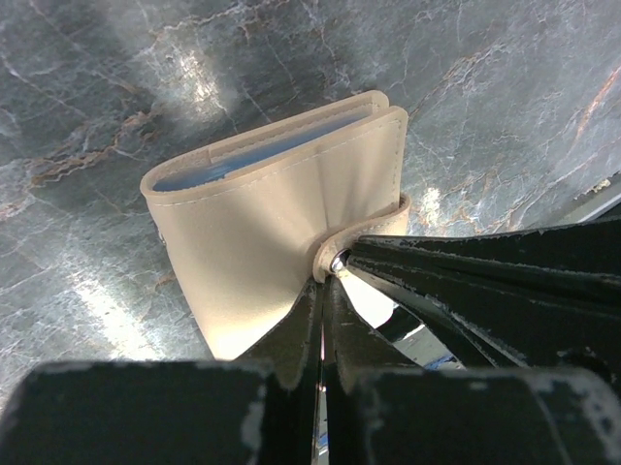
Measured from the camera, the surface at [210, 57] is 9.9cm away.
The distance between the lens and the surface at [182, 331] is 14.9cm.
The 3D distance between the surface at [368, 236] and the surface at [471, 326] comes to 4.9cm.
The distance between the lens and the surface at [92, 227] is 10.9cm.
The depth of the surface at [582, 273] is 8.1cm.
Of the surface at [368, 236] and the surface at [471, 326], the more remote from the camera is the surface at [368, 236].
